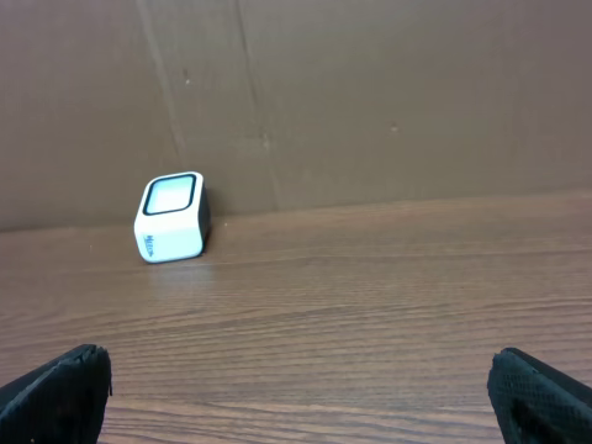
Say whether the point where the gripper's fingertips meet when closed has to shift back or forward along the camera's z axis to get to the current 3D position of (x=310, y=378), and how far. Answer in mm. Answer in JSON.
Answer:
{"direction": "forward", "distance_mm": 240}

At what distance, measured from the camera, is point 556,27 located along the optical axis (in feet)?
1.61

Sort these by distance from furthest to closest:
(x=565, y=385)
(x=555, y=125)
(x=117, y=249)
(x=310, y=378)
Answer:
1. (x=117, y=249)
2. (x=555, y=125)
3. (x=310, y=378)
4. (x=565, y=385)

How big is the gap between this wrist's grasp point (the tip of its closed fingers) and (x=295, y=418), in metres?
0.24

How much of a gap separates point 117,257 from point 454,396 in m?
0.50

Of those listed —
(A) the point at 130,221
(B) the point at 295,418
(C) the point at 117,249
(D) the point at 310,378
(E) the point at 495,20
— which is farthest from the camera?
(A) the point at 130,221

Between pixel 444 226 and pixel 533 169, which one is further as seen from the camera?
pixel 533 169

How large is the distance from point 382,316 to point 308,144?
0.31 m

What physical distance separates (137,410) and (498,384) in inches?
12.76

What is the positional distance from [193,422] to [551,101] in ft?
1.88

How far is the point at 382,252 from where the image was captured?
0.50 metres

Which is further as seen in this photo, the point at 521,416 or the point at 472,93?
the point at 472,93

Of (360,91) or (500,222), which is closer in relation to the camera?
(500,222)

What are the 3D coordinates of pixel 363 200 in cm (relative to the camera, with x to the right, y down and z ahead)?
(10.7, -3.4, 63.5)

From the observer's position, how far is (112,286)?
527mm

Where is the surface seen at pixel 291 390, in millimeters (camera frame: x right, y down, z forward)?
(-3, 137, 326)

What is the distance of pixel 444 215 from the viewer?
22.07 inches

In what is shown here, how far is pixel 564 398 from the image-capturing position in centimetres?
6.9

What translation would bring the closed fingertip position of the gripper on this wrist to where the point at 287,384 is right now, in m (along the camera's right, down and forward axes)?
(-0.008, 0.101, 0.239)

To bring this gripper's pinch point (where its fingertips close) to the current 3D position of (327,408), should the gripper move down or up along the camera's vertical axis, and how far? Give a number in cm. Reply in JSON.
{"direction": "down", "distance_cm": 10.8}

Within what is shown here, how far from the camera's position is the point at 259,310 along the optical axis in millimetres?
431

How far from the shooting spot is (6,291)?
0.56 m

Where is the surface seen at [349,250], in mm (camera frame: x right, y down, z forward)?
(69, 37, 513)

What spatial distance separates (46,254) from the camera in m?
0.66

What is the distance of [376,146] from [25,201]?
650mm

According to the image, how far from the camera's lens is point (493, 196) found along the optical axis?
589 mm

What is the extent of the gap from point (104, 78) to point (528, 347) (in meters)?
0.66
